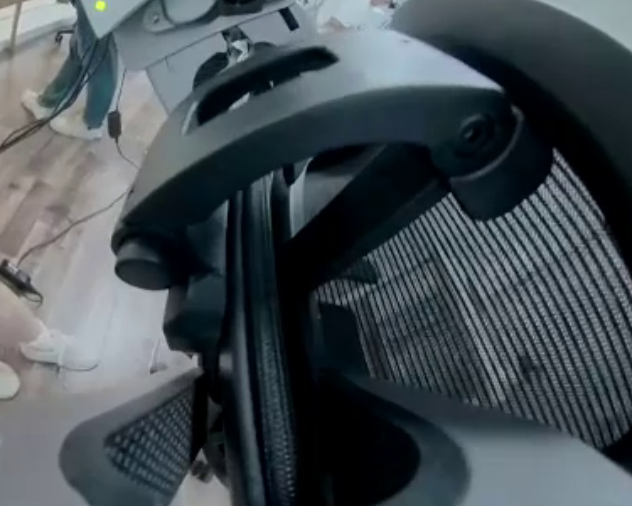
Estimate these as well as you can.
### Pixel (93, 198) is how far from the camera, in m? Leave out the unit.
0.905

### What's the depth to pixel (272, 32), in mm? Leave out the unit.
121

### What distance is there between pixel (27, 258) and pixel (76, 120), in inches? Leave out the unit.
34.6

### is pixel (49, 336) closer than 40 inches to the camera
Yes

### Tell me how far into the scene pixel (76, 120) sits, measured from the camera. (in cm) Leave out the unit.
92.6

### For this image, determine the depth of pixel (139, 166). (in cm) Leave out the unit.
118.6

